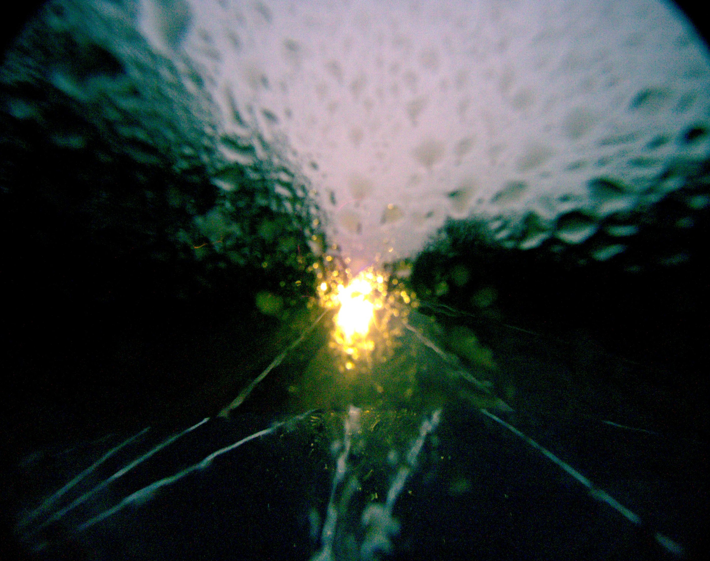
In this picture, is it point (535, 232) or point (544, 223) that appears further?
point (544, 223)

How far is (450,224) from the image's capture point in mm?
33493

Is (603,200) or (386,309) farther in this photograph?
(603,200)

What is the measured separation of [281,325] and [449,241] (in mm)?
26655

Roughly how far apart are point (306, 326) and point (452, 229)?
28949 mm

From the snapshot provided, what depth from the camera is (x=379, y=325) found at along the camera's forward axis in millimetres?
9337

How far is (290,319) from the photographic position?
40.6 ft

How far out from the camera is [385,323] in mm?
9618

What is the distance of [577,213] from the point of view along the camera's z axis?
89.5 ft

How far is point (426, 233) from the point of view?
117 ft

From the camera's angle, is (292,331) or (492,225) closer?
(292,331)

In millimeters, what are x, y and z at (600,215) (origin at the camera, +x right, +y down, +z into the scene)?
(25072, -6912, 25610)

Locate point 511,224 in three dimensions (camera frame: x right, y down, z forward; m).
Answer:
(16.82, -6.36, 27.09)

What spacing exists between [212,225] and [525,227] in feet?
82.8

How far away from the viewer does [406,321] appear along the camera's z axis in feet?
32.4

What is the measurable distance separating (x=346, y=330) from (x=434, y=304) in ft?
35.6

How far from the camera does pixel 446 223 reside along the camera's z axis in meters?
33.5

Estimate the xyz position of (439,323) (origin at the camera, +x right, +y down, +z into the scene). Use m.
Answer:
(3.16, 1.53, 9.46)

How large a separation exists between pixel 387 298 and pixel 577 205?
23.7 metres

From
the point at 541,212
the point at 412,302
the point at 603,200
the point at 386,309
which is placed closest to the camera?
the point at 386,309

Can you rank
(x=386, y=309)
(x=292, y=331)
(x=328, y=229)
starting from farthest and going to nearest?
(x=328, y=229) → (x=386, y=309) → (x=292, y=331)

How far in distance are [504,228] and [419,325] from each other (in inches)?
853

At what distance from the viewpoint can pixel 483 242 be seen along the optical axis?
27.7 metres
